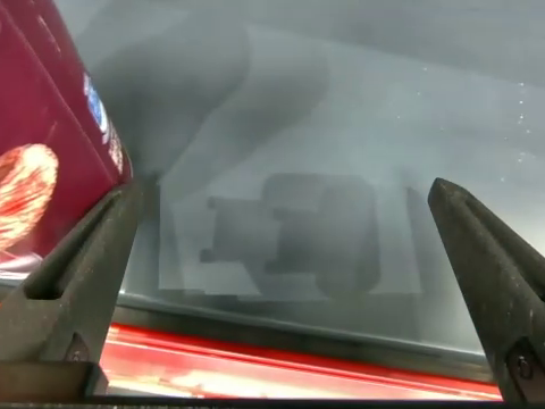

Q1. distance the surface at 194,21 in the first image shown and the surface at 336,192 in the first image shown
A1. 0.105 meters

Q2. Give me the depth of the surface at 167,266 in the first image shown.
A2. 0.129 meters

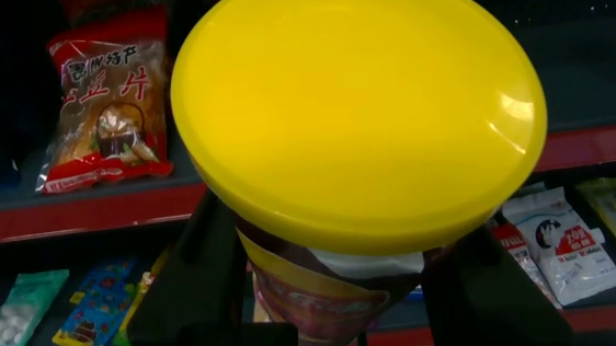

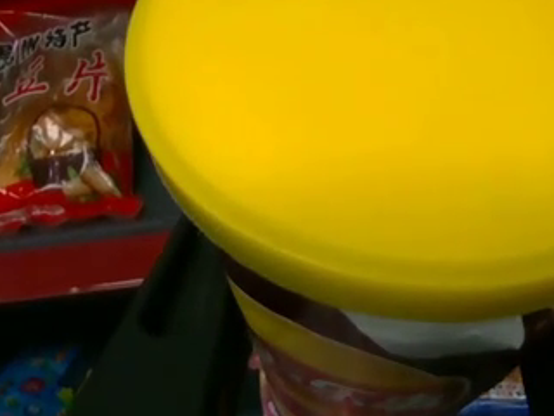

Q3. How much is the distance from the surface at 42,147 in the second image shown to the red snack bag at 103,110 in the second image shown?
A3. 0.189 meters

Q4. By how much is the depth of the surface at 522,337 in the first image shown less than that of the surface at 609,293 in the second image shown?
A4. 0.562 meters

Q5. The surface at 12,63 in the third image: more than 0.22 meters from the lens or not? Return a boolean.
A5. true

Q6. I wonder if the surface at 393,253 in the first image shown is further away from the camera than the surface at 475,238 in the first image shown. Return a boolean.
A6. true

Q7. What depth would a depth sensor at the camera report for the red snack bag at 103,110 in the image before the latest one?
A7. 0.425 meters

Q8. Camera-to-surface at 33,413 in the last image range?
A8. 0.799 meters

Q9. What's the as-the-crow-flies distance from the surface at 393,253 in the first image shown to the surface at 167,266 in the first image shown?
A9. 0.084 meters

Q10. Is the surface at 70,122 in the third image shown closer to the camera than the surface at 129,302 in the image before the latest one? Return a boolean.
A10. true

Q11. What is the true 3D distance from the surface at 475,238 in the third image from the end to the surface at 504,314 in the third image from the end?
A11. 0.020 meters

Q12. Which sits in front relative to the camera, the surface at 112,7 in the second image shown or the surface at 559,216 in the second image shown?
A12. the surface at 112,7 in the second image shown

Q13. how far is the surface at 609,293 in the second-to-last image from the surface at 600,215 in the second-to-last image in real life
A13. 0.169 meters

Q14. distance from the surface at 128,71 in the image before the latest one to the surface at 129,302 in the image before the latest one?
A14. 0.518 meters

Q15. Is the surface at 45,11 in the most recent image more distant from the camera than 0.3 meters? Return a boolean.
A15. true

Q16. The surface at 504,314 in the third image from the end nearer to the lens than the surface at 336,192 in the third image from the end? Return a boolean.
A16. true

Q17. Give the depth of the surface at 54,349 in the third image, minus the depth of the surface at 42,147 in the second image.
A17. 0.357 meters

